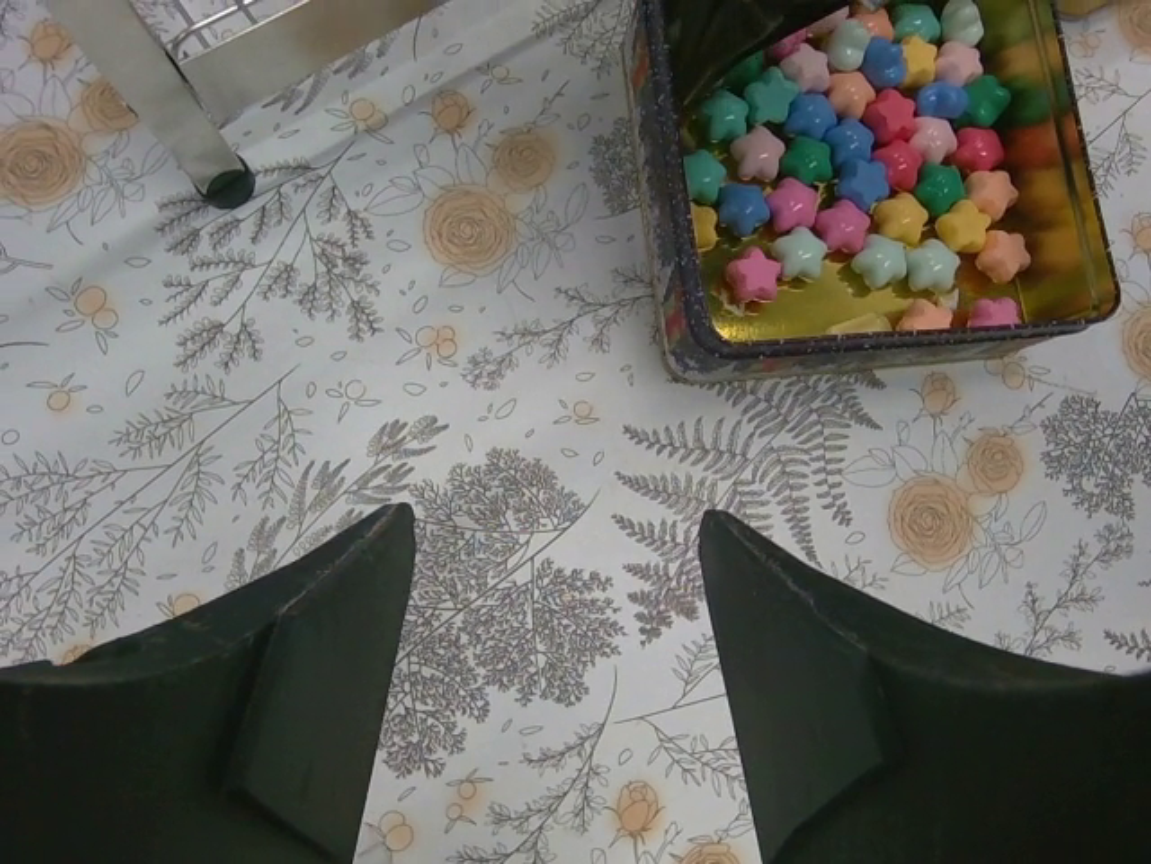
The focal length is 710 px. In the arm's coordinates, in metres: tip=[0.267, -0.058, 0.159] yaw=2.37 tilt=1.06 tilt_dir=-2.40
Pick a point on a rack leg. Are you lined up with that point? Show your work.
Rack leg: at (105, 27)
Going straight down, the gripper lands at: (524, 545)
Offset right in the picture ≈ -0.130 m
Offset up in the picture ≈ 0.146 m
Picture right, in the arm's axes = (cos(yaw), sin(yaw)) = (cos(2.37), sin(2.37)) = (-0.717, 0.697)
Picture up, in the arm's axes = (-sin(yaw), cos(yaw)) = (-0.697, -0.717)
Move = offset right · picture right + offset up · picture up = -0.130 · (-0.717, 0.697) + 0.146 · (-0.697, -0.717) = (-0.009, -0.195) m
New position = tip + move = (0.267, -0.058) + (-0.009, -0.195) = (0.258, -0.253) m
Length of the move = √((-0.009)² + (-0.195)²) = 0.195 m
Lined up (within 0.02 m)? 0.195 ≥ 0.02, so no
